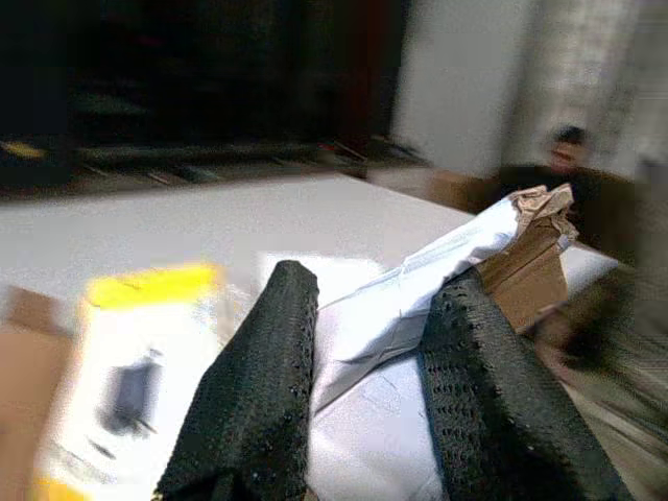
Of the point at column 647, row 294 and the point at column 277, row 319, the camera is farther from the point at column 647, row 294.
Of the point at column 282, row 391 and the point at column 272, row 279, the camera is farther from the point at column 272, row 279.
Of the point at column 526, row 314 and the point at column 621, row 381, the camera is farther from the point at column 621, row 381.
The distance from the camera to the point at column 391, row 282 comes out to 92mm.
